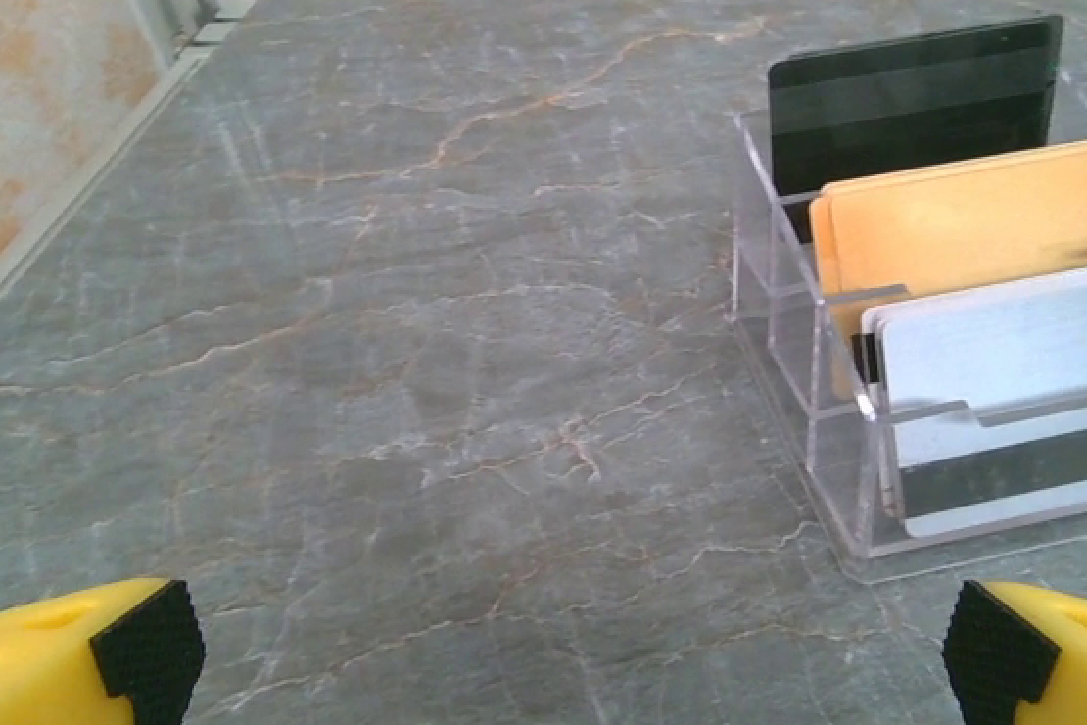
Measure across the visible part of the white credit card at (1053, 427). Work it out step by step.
Real size ≈ 5.6 cm
Edges: (1030, 287), (1066, 506)
Size in pixels = sqrt((1066 - 1030)^2 + (506 - 287)^2) = 222 px
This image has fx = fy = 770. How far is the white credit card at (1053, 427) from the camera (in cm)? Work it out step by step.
Distance = focal length * real size / size in pixels = 770 * 5.6 / 222 = 19.4 cm
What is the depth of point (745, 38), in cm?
38.0
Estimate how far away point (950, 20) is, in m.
0.378
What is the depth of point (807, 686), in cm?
17.7
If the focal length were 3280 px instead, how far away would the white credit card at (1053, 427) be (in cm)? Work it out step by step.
Distance = focal length * real size / size in pixels = 3280 * 5.6 / 222 = 82.7 cm
